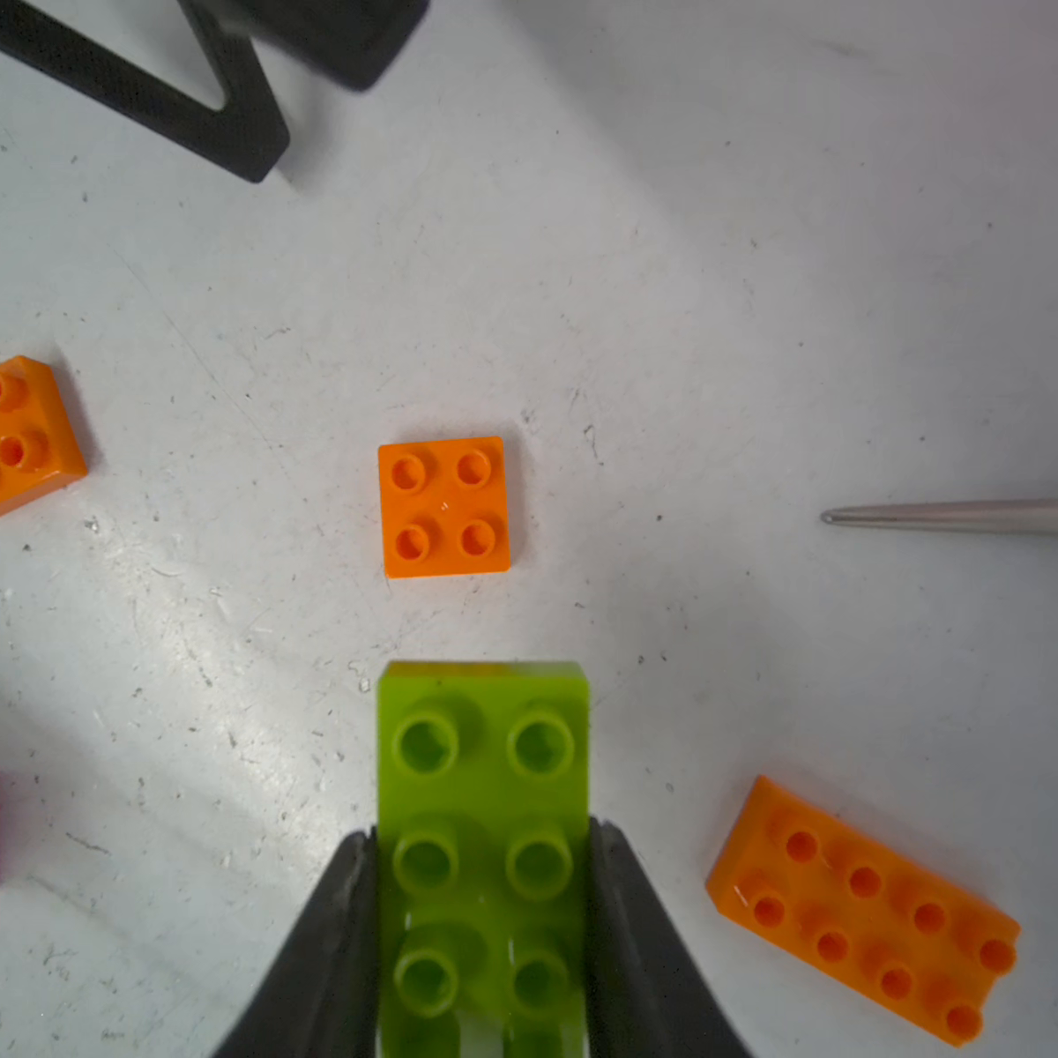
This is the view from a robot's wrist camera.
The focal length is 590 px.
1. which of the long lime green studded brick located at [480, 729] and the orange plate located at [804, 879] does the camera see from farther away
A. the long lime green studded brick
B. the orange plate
B
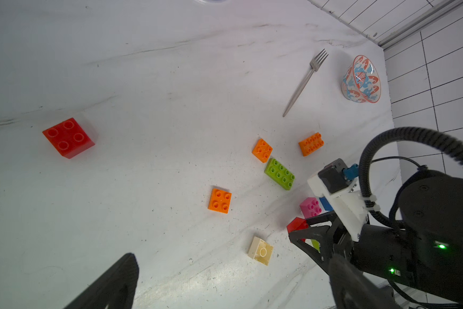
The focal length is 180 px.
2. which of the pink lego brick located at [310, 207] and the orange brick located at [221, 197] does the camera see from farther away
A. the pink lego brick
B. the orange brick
A
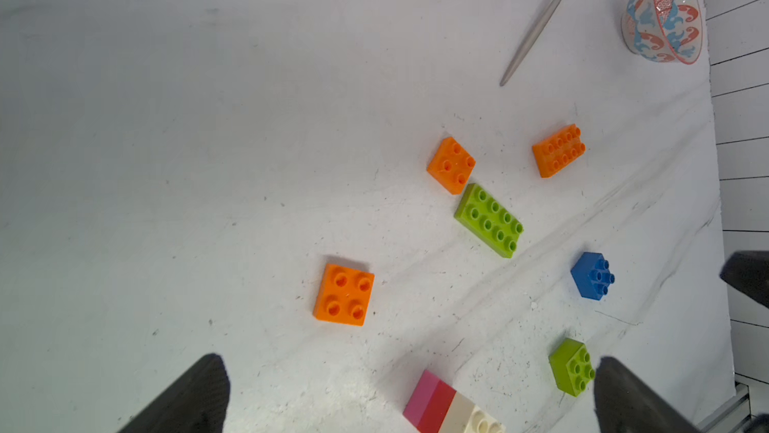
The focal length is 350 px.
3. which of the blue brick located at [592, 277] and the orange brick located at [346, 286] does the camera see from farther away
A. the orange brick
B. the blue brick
B
